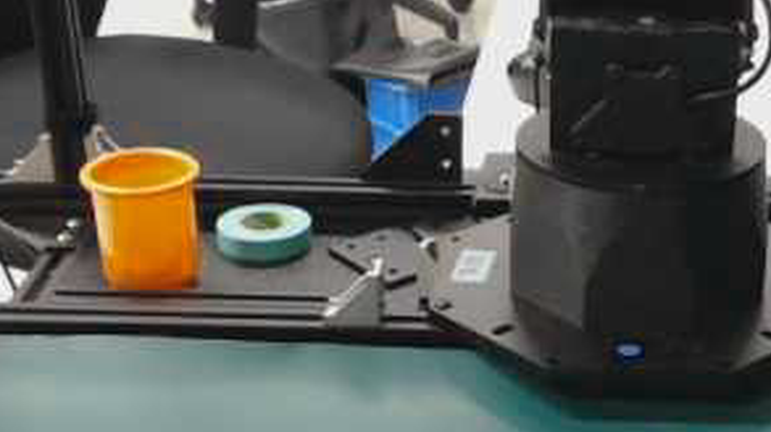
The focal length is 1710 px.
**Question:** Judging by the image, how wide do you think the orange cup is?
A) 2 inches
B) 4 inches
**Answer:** A

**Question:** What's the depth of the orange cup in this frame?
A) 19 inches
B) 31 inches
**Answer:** B

